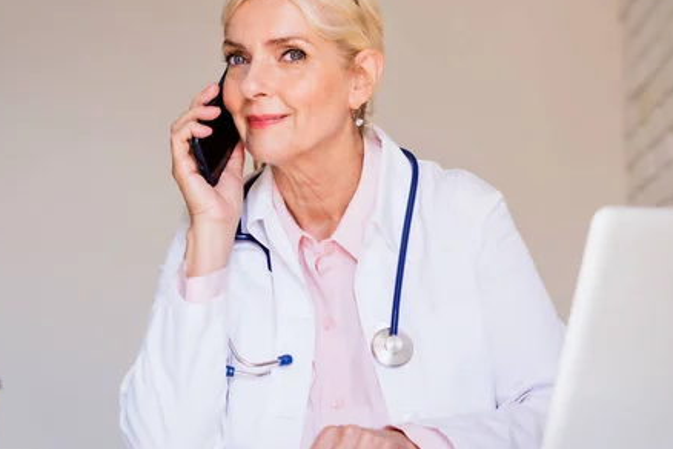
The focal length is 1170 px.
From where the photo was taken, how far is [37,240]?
3.39 meters

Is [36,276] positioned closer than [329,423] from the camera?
No

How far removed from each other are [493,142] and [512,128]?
0.22 feet

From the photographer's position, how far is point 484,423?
1516 millimetres

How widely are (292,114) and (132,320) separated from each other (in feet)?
5.35

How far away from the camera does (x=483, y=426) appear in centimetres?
151

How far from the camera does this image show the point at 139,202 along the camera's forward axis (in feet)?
11.1

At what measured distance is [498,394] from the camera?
69.8 inches

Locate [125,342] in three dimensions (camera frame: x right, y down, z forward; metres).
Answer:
(-0.60, 0.34, 3.35)

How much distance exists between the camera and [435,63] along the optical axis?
11.0 feet

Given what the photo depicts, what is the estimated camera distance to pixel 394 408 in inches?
67.5

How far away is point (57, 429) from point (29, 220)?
0.60 m

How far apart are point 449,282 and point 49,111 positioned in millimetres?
1960

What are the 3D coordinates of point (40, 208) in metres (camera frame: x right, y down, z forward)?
(-0.86, -0.05, 3.40)

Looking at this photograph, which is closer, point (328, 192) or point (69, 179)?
point (328, 192)

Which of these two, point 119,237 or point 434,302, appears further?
point 119,237

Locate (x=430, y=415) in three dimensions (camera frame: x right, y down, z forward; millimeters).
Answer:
(140, 283, 1725)

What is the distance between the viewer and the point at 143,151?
3385 mm

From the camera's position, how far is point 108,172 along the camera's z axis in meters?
3.38

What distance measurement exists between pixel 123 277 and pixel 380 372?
178cm

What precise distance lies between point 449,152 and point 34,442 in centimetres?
144
